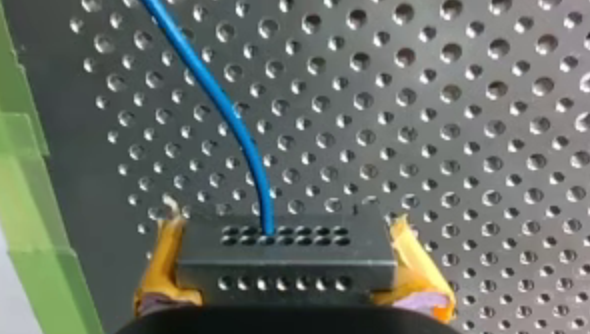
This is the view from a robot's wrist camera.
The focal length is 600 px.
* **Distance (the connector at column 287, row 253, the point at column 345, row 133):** 7.5 inches.
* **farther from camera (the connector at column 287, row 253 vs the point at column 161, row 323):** The connector at column 287, row 253.
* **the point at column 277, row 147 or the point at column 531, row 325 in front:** The point at column 277, row 147.
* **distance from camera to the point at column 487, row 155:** 11.8 inches.
